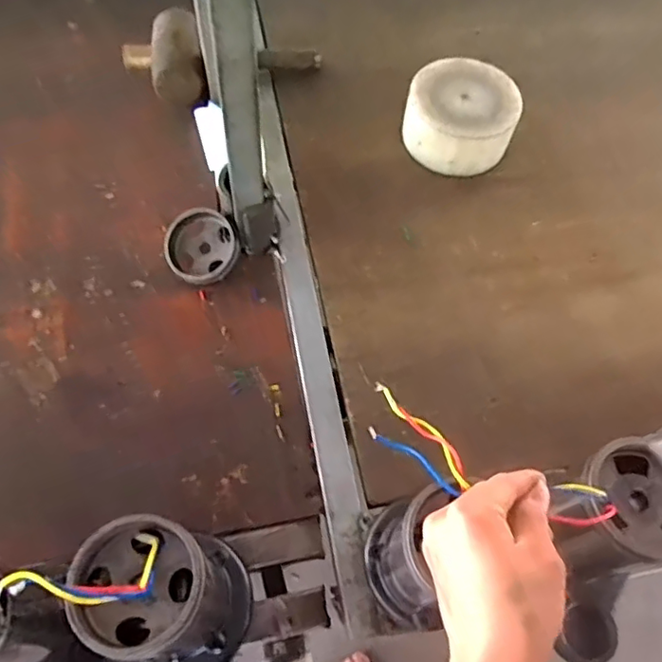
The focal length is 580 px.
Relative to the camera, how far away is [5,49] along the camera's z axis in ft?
2.933

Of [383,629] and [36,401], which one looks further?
[36,401]

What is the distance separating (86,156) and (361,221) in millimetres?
410

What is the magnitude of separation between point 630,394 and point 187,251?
1.836ft

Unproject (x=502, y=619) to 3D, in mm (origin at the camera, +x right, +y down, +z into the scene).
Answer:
(91, 153, 307)

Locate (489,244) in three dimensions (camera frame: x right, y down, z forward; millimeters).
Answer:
(211, -115, 769)

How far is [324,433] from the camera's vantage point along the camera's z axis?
63.4 centimetres

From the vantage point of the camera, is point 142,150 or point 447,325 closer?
point 447,325

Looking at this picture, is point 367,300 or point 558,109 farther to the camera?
point 558,109

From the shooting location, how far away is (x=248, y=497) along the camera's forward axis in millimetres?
604

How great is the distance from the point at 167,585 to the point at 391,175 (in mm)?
595

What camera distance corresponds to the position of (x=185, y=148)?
2.692 ft

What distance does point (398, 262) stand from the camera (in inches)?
29.13

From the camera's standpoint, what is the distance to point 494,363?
0.687 metres

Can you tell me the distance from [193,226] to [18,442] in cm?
31.6

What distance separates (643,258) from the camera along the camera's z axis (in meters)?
0.761

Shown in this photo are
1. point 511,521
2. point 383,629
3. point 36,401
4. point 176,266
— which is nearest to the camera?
point 511,521

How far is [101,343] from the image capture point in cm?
69.1

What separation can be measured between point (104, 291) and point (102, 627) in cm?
43.4

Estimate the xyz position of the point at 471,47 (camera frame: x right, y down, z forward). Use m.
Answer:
(0.220, -0.442, 0.902)

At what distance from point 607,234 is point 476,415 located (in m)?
0.335

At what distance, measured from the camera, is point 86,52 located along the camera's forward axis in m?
0.902

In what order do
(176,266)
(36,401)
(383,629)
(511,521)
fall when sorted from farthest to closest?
(176,266) → (36,401) → (383,629) → (511,521)
